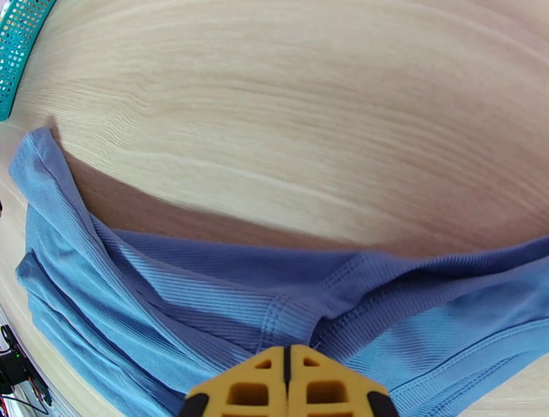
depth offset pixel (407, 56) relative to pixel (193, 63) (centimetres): -3
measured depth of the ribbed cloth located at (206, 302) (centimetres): 14
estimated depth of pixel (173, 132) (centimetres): 16
